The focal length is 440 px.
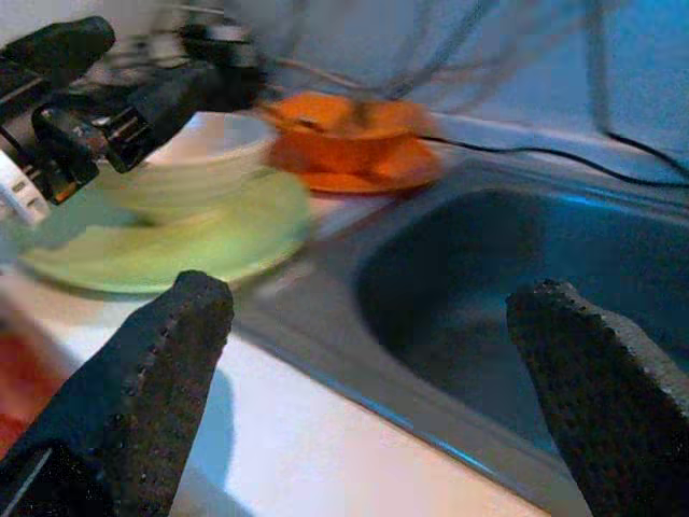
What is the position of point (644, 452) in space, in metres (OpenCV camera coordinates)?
(0.045, 0.030, 0.064)

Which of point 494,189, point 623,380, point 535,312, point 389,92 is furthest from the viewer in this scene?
point 389,92

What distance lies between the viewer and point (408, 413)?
0.201 m

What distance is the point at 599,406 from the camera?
0.240ft

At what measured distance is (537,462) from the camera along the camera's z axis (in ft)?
0.585

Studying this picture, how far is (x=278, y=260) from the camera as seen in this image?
0.299 meters

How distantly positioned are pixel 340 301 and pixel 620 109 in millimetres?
406

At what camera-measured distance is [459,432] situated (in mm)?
191

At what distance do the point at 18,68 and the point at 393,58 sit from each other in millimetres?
497

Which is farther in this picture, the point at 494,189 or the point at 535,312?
the point at 494,189

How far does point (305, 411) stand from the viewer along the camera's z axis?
202 millimetres

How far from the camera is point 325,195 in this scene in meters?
0.423

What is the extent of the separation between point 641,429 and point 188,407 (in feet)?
0.242

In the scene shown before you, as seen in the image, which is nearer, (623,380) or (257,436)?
(623,380)

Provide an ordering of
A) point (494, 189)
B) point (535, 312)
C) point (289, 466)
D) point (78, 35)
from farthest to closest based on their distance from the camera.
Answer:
point (494, 189) > point (78, 35) > point (289, 466) > point (535, 312)

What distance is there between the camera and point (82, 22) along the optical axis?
24.2cm

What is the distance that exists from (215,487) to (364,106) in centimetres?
47.4

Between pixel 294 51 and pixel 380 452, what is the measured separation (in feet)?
2.226

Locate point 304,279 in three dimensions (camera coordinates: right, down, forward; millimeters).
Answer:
(-25, 18, 295)

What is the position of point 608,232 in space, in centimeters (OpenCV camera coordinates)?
(27.9, -2.2, 44.6)

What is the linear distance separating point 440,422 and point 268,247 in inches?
6.67

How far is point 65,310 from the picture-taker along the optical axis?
0.263 metres

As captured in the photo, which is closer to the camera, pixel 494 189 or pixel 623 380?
pixel 623 380
